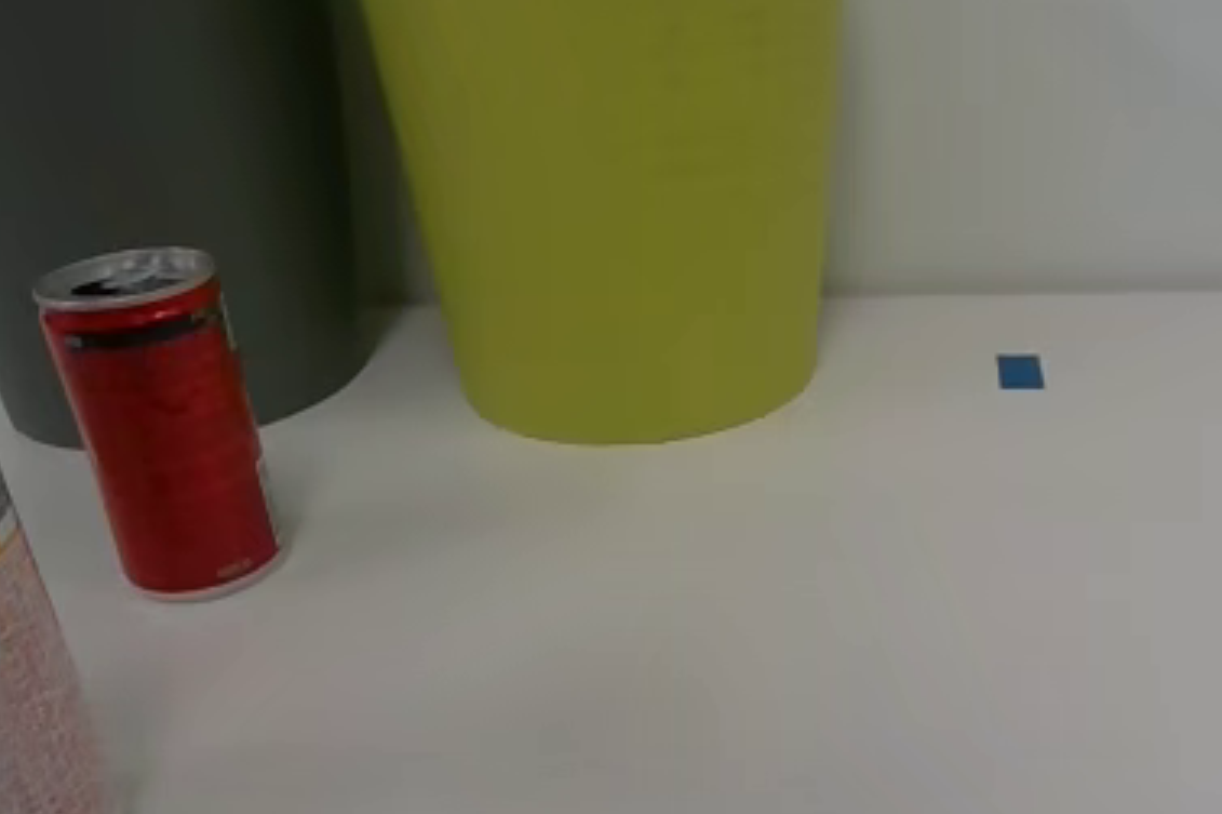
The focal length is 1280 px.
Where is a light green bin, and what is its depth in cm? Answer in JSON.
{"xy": [611, 85], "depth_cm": 43.4}
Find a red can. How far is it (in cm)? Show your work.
Location: (150, 374)
Edges: (118, 255), (207, 597)
Span in the image = √((207 - 118)² + (597 - 255)²) = 353 px
Physical span ≈ 11.3 cm
Depth = focal length × physical span / span in the image = 1280 × 11.3 / 353 = 41.0 cm
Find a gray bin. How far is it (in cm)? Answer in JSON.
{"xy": [141, 27], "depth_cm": 44.7}
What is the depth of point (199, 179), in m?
0.483
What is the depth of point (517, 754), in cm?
34.6
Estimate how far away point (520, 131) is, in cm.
44.5
